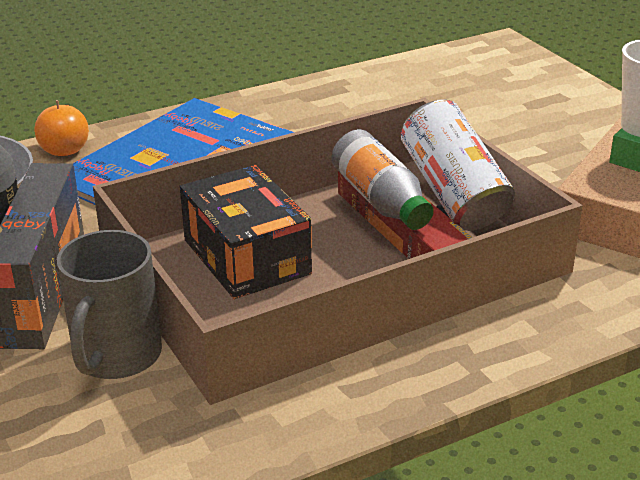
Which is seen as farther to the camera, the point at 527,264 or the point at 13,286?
the point at 527,264

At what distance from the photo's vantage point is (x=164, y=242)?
1.08 m

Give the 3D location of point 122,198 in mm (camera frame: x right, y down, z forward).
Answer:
(-191, -40, 1053)

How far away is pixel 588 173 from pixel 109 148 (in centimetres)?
53.0

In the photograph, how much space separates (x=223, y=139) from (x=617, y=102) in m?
0.49

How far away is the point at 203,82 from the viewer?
321.8cm

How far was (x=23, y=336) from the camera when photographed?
942 mm

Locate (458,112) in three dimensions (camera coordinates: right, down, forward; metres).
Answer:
(0.137, -0.126, 1.073)

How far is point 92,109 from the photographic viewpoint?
307.6 centimetres

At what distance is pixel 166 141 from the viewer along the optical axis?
1.25m

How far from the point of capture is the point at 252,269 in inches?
39.21

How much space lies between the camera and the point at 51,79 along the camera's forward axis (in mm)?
3245

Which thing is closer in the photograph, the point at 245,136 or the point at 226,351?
the point at 226,351

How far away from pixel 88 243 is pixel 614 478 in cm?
125.1

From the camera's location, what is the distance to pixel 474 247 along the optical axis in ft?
3.13

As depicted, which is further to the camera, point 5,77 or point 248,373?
point 5,77

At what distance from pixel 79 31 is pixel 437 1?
121.4 centimetres
